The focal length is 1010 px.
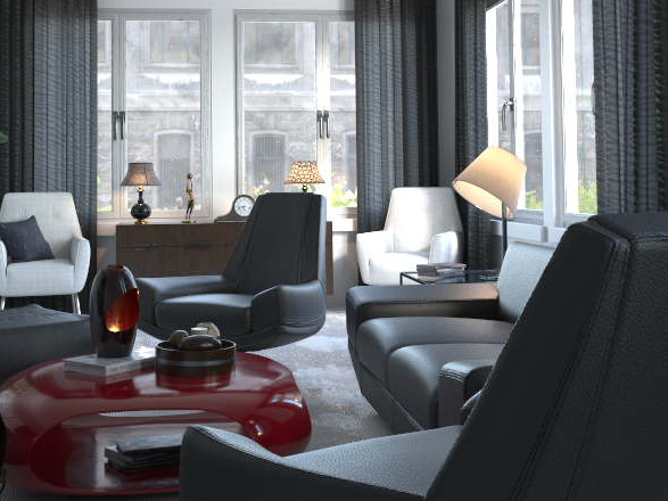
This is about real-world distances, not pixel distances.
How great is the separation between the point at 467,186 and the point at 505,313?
1.05 m

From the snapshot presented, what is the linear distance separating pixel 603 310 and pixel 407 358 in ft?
5.74

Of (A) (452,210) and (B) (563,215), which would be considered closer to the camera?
(B) (563,215)

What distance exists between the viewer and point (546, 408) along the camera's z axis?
1340 millimetres

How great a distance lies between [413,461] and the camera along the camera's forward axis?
1.84 m

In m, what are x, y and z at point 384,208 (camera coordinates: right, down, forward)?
(0.35, -0.29, 7.01)

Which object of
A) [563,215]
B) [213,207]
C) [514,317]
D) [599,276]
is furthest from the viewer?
[213,207]

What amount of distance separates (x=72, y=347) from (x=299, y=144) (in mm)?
3556

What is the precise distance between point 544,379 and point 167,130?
19.3 feet

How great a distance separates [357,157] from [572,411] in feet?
18.7

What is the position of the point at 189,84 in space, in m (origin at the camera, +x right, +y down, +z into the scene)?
(-1.01, -1.15, 6.95)

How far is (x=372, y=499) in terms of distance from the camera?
1486mm

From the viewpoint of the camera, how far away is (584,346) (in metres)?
1.31

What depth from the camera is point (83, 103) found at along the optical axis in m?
6.71

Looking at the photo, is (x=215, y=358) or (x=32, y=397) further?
(x=215, y=358)

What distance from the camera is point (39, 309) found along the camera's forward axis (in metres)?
4.05

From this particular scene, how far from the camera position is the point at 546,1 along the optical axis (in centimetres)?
542

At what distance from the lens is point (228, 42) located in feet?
22.8

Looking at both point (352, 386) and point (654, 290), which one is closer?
point (654, 290)

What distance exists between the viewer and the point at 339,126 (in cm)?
711

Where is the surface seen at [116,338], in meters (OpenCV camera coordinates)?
(-0.66, 0.27, 3.11)

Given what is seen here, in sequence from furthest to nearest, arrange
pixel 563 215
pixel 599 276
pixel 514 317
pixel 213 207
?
pixel 213 207 > pixel 563 215 > pixel 514 317 > pixel 599 276

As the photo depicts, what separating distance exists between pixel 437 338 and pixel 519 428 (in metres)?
2.03
